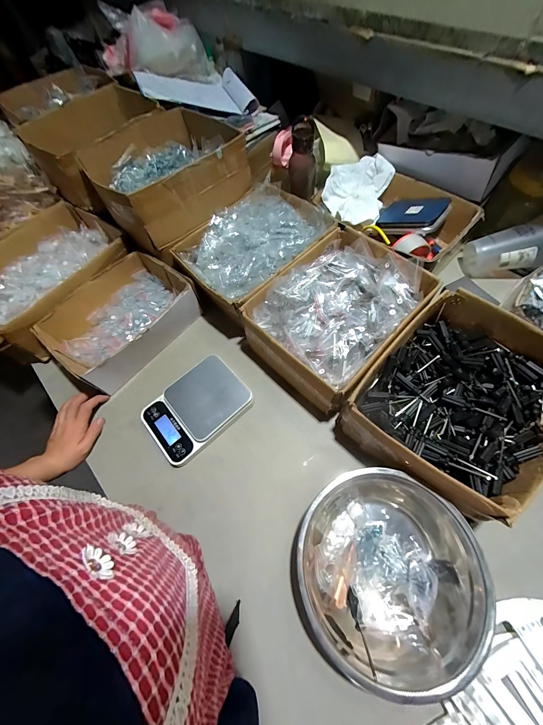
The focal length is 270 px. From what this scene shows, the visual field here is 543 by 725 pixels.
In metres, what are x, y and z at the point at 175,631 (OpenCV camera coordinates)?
(-0.067, 0.189, 0.191)

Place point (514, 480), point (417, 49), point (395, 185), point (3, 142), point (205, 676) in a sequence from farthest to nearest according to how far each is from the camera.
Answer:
point (3, 142) > point (395, 185) > point (417, 49) > point (514, 480) > point (205, 676)

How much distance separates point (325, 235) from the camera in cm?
59.3

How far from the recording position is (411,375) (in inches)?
19.28

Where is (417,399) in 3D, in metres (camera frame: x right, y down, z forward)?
(0.250, 0.064, 0.463)

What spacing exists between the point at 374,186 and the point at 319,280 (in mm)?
365

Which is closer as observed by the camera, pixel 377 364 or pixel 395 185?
pixel 377 364

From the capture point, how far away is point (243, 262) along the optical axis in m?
0.61

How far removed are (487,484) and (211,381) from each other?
1.636ft

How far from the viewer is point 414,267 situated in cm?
53.2

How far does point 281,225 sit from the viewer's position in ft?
2.07

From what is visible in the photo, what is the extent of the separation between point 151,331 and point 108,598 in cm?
46.8

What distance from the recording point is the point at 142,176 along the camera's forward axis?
29.11 inches

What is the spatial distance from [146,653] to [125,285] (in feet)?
2.33

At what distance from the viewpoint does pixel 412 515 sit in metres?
0.45

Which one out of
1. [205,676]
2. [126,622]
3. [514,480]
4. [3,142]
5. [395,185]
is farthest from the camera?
[3,142]

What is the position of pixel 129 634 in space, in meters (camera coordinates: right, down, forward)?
(-0.088, 0.169, 0.169)

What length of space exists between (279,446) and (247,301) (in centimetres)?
29.5

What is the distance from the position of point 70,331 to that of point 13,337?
99 mm

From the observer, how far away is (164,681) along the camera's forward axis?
0.16 meters

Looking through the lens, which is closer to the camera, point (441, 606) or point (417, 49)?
point (441, 606)

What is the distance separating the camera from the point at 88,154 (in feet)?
2.19

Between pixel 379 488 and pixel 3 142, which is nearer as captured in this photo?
pixel 379 488
